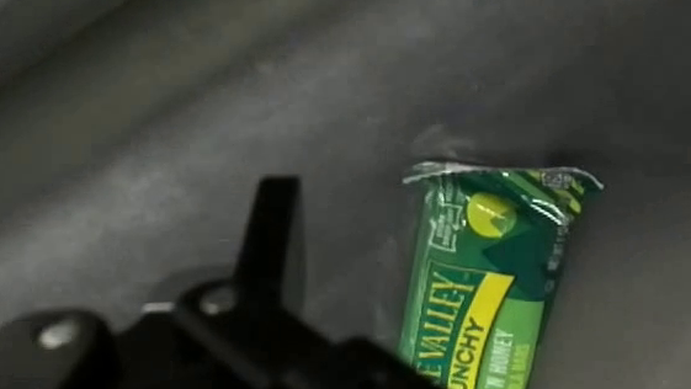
How far away from the viewer does the spot at pixel (346, 374) sit? [mm]
94 millimetres.

what depth is the spot at pixel (83, 353) at
[mm]
107 millimetres.

Do you think the spot at pixel (634, 235) or the spot at pixel (278, 384) is closer to the camera?
The spot at pixel (278, 384).

Which is nearer to the camera, would you say: the spot at pixel (363, 357) or the spot at pixel (319, 14)?
The spot at pixel (363, 357).

How far away does the spot at pixel (471, 59) sit from the point where this was shot? [mm]
262 millimetres.

